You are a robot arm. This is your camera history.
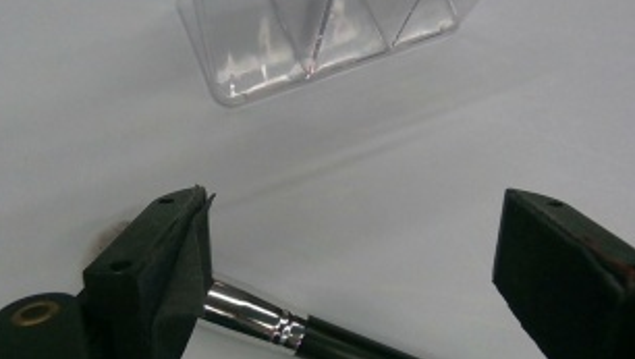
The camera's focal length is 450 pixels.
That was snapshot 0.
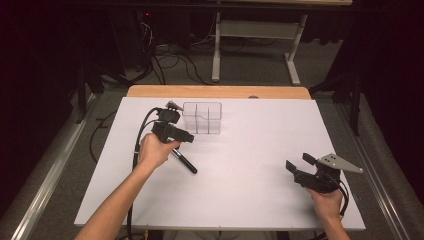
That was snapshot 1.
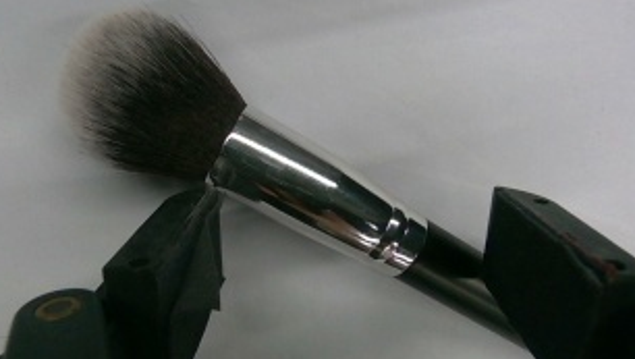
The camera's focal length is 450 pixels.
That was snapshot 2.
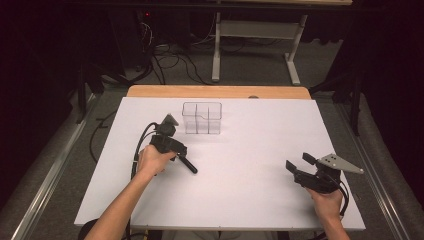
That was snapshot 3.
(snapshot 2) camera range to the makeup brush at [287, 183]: 4 inches
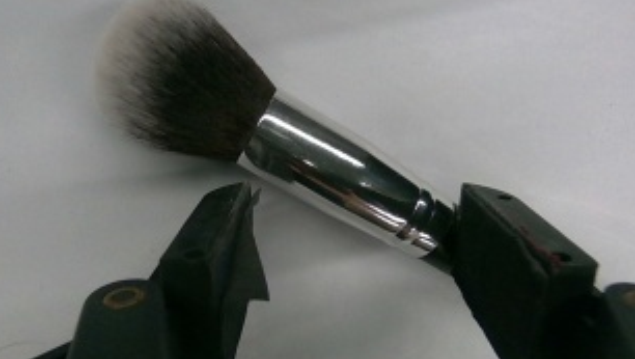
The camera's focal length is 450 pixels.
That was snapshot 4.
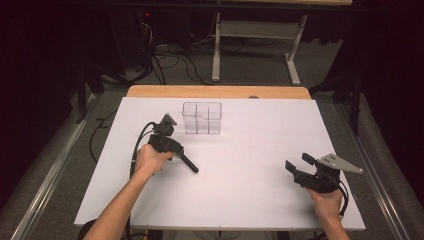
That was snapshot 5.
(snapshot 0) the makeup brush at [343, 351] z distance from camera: 7 inches
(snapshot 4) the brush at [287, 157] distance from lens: 4 inches
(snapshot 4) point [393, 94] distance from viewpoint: 5 inches
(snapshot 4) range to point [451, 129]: 5 inches
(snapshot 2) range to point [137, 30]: 4 inches
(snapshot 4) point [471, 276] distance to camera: 4 inches
